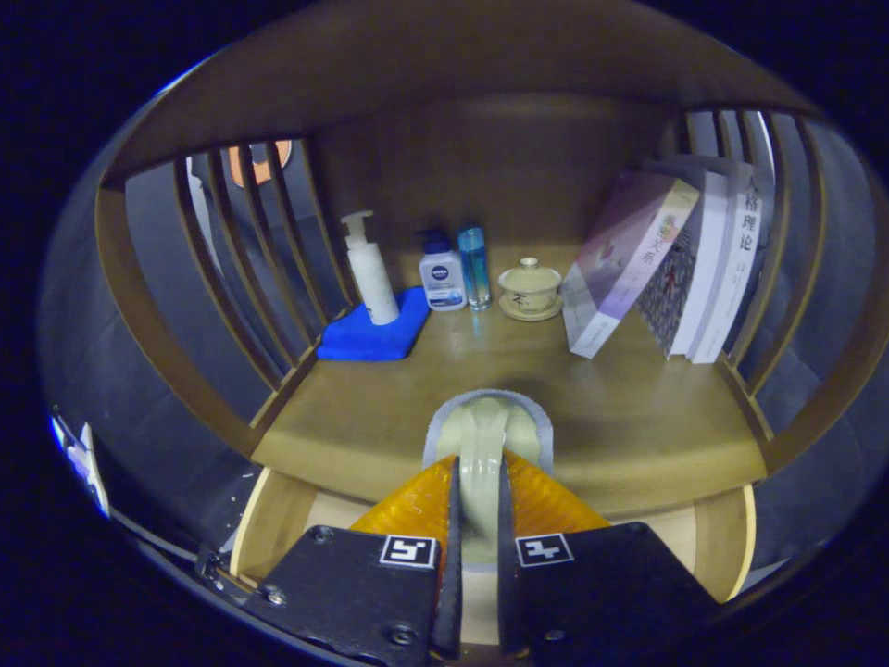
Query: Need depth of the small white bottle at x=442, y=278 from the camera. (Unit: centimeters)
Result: 40.6 centimeters
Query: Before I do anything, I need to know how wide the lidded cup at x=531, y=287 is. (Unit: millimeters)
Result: 72 millimeters
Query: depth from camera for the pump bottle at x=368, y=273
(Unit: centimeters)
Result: 36.8 centimeters
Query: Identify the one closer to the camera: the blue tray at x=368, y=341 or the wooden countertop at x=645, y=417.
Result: the wooden countertop
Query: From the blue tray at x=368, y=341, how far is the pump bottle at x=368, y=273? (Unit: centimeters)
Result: 10.3 centimeters
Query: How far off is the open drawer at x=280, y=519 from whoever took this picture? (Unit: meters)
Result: 0.218 meters
